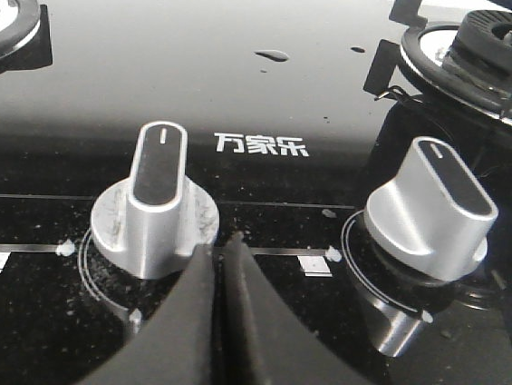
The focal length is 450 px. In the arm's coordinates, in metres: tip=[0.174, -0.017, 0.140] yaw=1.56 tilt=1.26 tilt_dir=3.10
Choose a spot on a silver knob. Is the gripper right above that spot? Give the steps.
Silver knob: pixel (157, 203)
Going straight down, the gripper lands at: (204, 343)
Error right in the image ≈ -0.018 m
Error up in the image ≈ 0.017 m
Image right, in the arm's axes = (cos(yaw), sin(yaw)) = (cos(1.56), sin(1.56)) = (0.011, 1.000)
Image up, in the arm's axes = (-sin(yaw), cos(yaw)) = (-1.000, 0.011)
Move = error right · image right + error up · image up = -0.018 · (0.011, 1.000) + 0.017 · (-1.000, 0.011) = (-0.017, -0.018) m
Target = tip + move = (0.174, -0.017) + (-0.017, -0.018) = (0.157, -0.035) m
Length of the move = √((-0.017)² + (-0.018)²) = 0.025 m
Lined up (within 0.02 m)? 0.025 ≥ 0.02, so no
